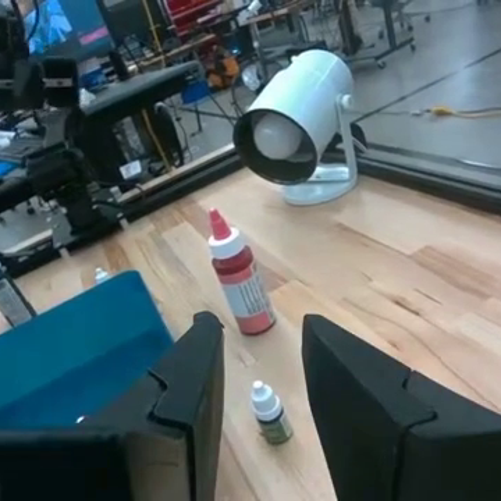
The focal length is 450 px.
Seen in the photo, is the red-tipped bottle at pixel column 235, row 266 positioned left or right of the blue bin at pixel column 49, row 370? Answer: Right.
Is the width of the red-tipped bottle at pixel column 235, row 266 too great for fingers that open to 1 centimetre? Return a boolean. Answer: True
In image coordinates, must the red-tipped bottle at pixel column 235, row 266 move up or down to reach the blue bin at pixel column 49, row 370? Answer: Down.
